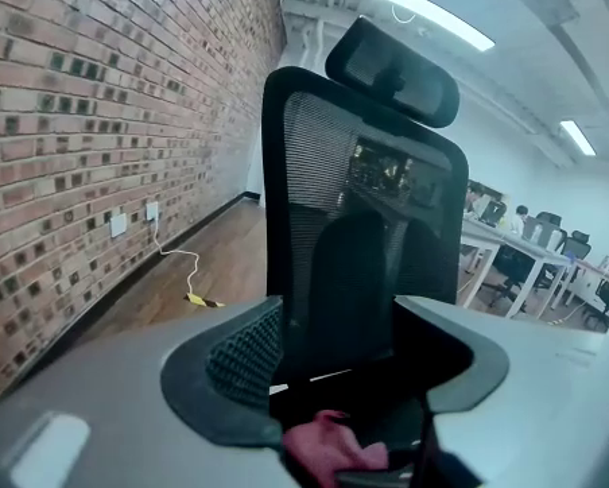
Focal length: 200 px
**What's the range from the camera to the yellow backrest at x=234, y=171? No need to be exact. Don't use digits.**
No yellow backrest in this image.

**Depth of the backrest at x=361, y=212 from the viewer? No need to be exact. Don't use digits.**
Thirty-two centimetres.

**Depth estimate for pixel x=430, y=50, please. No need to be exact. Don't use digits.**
One hundred forty-seven centimetres.

